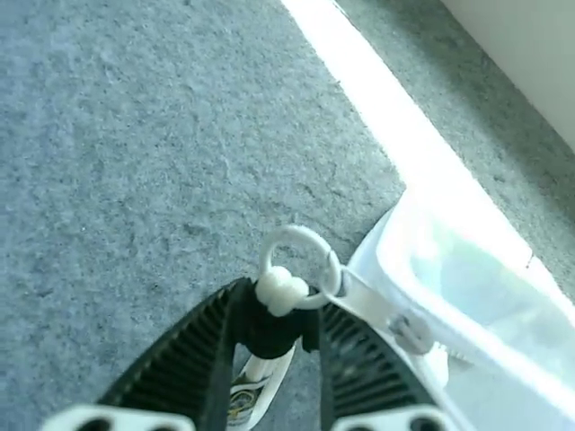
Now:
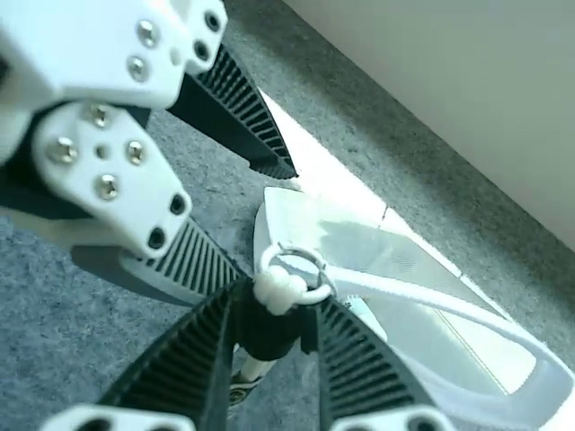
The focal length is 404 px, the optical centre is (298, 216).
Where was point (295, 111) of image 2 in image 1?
[438, 121]
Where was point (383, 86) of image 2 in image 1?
[540, 111]
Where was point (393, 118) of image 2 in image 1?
[548, 151]
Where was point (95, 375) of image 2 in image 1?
hidden
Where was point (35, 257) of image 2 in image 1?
[144, 228]
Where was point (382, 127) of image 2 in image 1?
[535, 158]
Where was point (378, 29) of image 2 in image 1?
[551, 45]
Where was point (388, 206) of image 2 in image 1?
[534, 255]
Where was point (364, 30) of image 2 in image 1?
[532, 44]
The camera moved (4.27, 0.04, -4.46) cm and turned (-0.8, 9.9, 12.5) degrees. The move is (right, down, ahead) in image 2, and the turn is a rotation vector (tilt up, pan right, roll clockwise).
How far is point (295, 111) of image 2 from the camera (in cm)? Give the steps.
In image 1: (438, 121)
Lens distortion: small
With the camera's turn undone = (438, 121) rotated by (0.8, -9.9, -12.5) degrees = (341, 99)
Disparity in x = 341 - 295 = 46 px
Pixels from centre = 341 - 298 = 43 px
Depth = (focal length * move right - pixels from centre * move ahead) / disparity = (404 * 4.27 - 43 * (-4.46)) / 46 = (1725.08 - (-191.78)) / 46 = 1916.86 / 46 = 41.7 cm
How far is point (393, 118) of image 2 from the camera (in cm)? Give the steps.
In image 1: (548, 151)
Lens distortion: small
With the camera's turn undone = (548, 151) rotated by (0.8, -9.9, -12.5) degrees = (443, 109)
Disparity in x = 443 - 393 = 50 px
Pixels from centre = 443 - 298 = 145 px
Depth = (focal length * move right - pixels from centre * move ahead) / disparity = (404 * 4.27 - 145 * (-4.46)) / 50 = (1725.08 - (-646.7)) / 50 = 2371.78 / 50 = 47.4 cm
